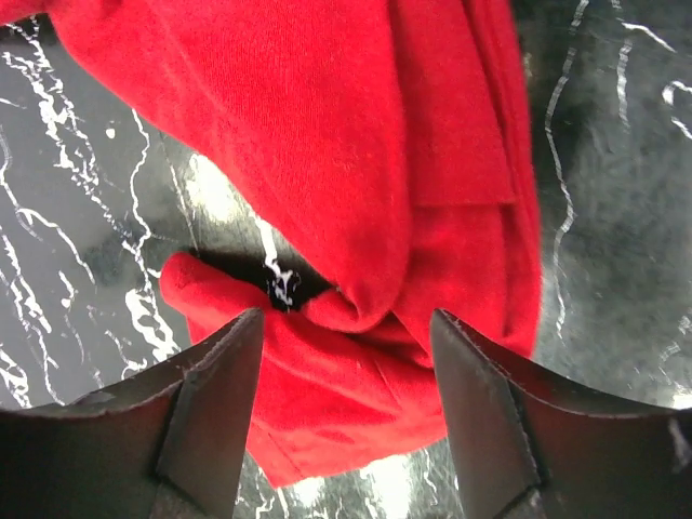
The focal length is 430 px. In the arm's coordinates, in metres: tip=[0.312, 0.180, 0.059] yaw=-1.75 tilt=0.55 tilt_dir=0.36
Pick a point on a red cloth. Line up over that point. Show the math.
Red cloth: at (366, 121)
Going straight down, the gripper lands at: (355, 303)
Offset right in the picture: about 0.001 m
Offset up in the picture: about 0.065 m
Picture right, in the arm's axes = (cos(yaw), sin(yaw)) = (cos(-1.75), sin(-1.75)) = (-0.178, -0.984)
Picture up, in the arm's axes = (-sin(yaw), cos(yaw)) = (0.984, -0.178)
Move = offset right * picture right + offset up * picture up = 0.001 * (-0.178, -0.984) + 0.065 * (0.984, -0.178) = (0.064, -0.013) m
New position = tip + move = (0.312, 0.180) + (0.064, -0.013) = (0.376, 0.167) m
Length of the move = sqrt(0.064^2 + (-0.013)^2) = 0.065 m
Lined up before moving (within 0.02 m)? 0.065 >= 0.02, so no
